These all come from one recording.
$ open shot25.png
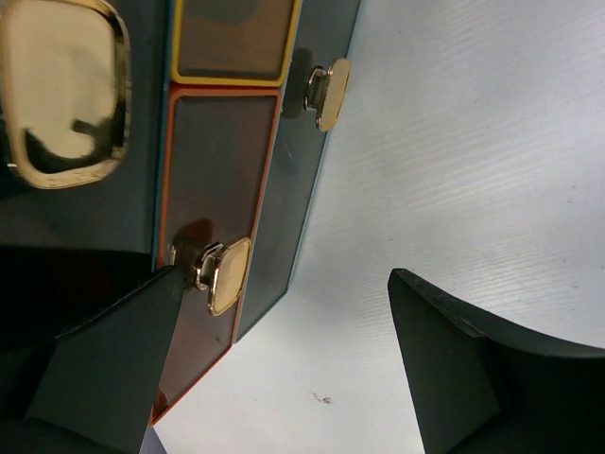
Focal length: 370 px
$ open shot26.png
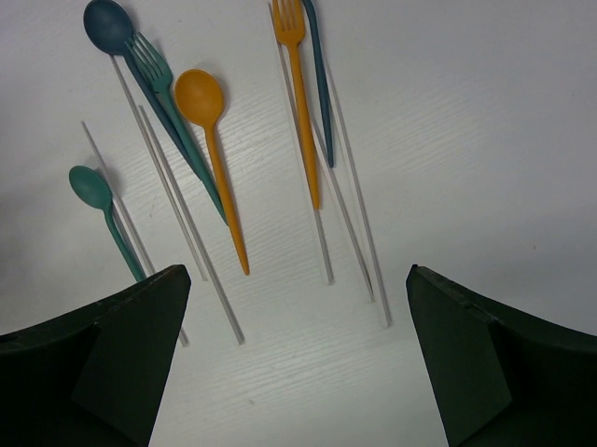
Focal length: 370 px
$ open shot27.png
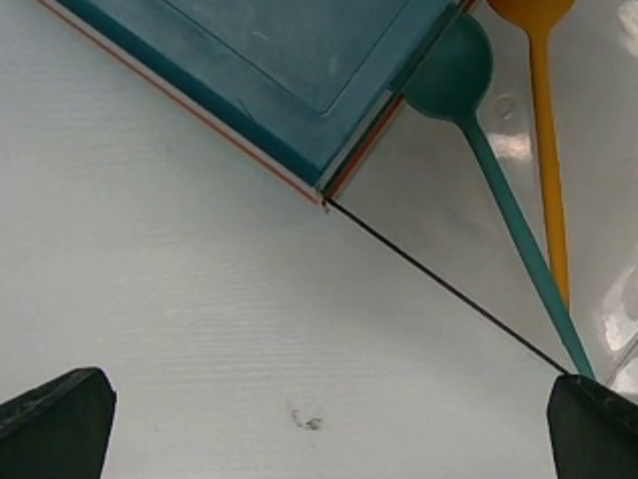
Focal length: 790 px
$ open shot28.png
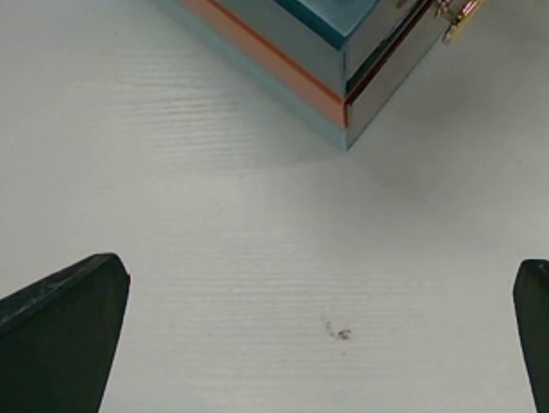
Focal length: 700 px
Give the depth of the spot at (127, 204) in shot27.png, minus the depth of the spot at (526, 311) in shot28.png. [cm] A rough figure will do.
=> 29 cm
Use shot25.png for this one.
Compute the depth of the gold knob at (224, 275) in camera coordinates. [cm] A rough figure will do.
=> 16 cm
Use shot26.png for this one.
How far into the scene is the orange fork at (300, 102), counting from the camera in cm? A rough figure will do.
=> 29 cm
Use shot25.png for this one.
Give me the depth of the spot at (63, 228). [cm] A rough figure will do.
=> 9 cm
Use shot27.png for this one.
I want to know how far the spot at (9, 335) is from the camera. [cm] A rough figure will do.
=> 43 cm
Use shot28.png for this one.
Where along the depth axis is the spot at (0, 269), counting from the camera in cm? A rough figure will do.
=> 47 cm
